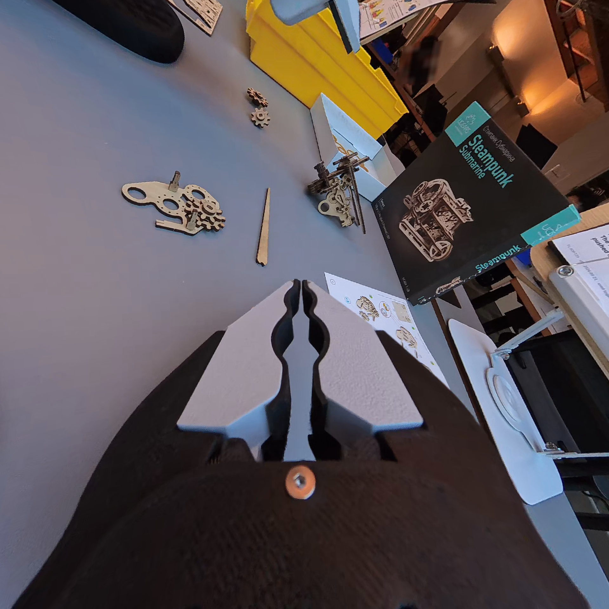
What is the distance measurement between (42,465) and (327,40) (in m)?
0.56

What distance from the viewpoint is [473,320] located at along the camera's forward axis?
466mm

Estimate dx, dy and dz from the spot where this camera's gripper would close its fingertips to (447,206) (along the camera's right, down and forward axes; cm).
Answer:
(17.7, -10.7, 16.1)

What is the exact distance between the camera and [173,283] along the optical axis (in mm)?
155

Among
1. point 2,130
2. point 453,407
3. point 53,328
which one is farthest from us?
point 2,130

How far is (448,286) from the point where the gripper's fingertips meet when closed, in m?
0.23

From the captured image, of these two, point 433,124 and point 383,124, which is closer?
point 383,124

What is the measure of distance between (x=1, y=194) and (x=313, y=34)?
1.506 ft

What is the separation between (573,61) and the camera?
4458mm

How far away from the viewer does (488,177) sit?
0.28 meters

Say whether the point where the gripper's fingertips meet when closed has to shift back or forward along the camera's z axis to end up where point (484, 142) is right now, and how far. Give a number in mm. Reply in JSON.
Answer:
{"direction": "forward", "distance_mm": 138}

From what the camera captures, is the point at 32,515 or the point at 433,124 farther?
the point at 433,124

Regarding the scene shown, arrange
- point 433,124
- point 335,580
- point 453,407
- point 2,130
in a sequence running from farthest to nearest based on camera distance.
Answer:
point 433,124
point 2,130
point 453,407
point 335,580

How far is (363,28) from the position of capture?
0.92 metres

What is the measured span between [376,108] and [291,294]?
51.9 cm

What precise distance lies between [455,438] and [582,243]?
1.196ft

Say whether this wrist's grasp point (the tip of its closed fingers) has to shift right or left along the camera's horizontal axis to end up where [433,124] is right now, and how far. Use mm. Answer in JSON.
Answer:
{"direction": "right", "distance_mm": 1066}

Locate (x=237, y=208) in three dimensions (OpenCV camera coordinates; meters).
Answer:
(-0.058, -0.083, 0.221)

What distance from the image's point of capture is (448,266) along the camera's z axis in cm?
29.8

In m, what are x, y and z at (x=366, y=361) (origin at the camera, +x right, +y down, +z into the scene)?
(0.020, 0.018, 0.083)

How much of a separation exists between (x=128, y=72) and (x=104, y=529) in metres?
0.32

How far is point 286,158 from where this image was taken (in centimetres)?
32.2

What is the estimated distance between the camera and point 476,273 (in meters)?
0.28

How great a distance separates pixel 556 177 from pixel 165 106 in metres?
5.69

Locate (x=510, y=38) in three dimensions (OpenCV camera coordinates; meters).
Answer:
(3.732, -4.812, 4.628)

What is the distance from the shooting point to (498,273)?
2194mm

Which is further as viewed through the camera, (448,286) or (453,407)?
(448,286)
